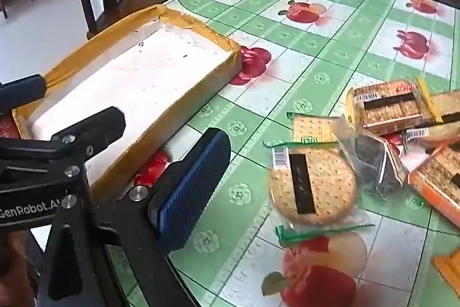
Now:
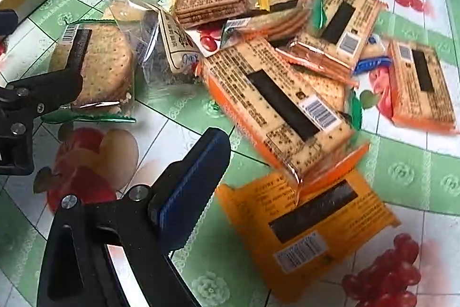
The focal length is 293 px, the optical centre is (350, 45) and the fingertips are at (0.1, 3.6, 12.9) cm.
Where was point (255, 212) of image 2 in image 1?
out of view
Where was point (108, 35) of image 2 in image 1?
[324, 158]
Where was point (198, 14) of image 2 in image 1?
[384, 127]
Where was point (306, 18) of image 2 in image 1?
out of view
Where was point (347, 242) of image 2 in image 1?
out of view
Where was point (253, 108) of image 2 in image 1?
out of view
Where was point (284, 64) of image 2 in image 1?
out of view
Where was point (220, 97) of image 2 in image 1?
[434, 198]
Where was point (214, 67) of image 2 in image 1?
[427, 177]
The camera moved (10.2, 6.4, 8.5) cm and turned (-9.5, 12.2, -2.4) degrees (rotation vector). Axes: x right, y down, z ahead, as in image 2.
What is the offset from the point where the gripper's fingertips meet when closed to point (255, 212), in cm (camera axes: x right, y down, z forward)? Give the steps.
Same point in image 1: out of view, so can't triangulate
Depth by eye ≈ 14.1 cm
Right of the camera ≈ -5.4 cm
Down from the camera ≈ 9.5 cm
From the fingertips = (right, down, depth) - fingertips = (-5.4, 9.5, 14.1) - (0.1, 3.6, 12.9) = (-5.5, 5.9, 1.2) cm
Between the fingers? no
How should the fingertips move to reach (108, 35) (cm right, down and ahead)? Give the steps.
Same point in image 1: (324, 158)
Lens distortion: too large to triangulate
Depth by eye ≈ 16.3 cm
Right of the camera ≈ -18.2 cm
Down from the camera ≈ -0.7 cm
From the fingertips = (right, down, depth) - fingertips = (-18.2, -0.7, 16.3) - (0.1, 3.6, 12.9) = (-18.3, -4.3, 3.4) cm
Between the fingers? no
